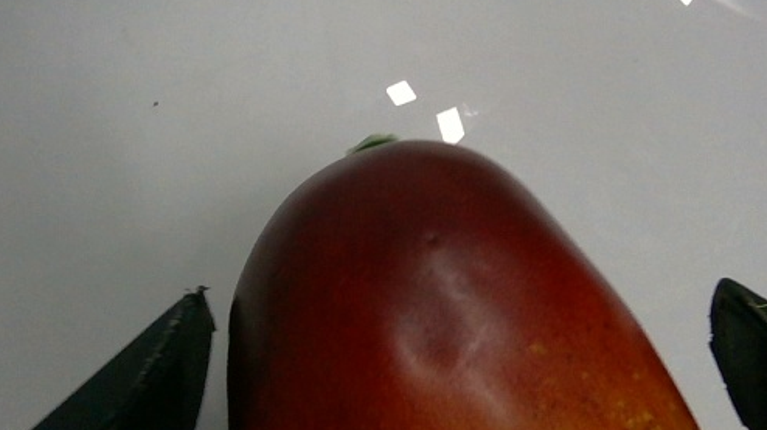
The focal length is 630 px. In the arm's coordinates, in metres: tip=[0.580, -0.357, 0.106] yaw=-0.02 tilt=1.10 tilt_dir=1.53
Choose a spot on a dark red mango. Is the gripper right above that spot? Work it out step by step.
Dark red mango: pixel (438, 370)
Where the gripper would land: (456, 306)
Offset right in the picture ≈ -0.006 m
Offset up in the picture ≈ -0.016 m
Picture right, in the arm's axes = (cos(yaw), sin(yaw)) = (cos(-0.02), sin(-0.02)) = (1.000, -0.020)
Picture up, in the arm's axes = (-sin(yaw), cos(yaw)) = (0.020, 1.000)
Move = offset right × picture right + offset up × picture up = -0.006 × (1.000, -0.020) + (-0.016) × (0.020, 1.000) = (-0.006, -0.016) m
New position = tip + move = (0.580, -0.357) + (-0.006, -0.016) = (0.574, -0.373) m
Length of the move = √((-0.006)² + (-0.016)²) = 0.017 m
Lined up (within 0.02 m)? 0.017 < 0.02, so yes
